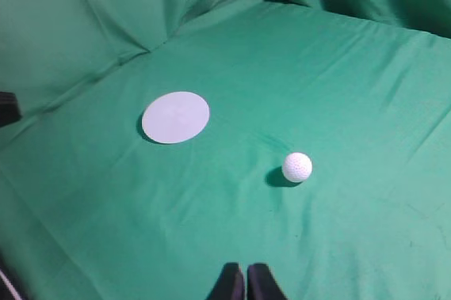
The round white plate at [175, 116] stays where it is. Does the white dimpled ball need to move up or down in the image to get there? Answer in JSON.
=> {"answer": "up"}
State whether the round white plate at [175, 116] lies to the right or left of the white dimpled ball as seen in the image. Answer in JSON.
=> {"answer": "left"}
Is the white dimpled ball narrow enough to fit between the fingers when they open to 63 mm? Answer in JSON.
=> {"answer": true}
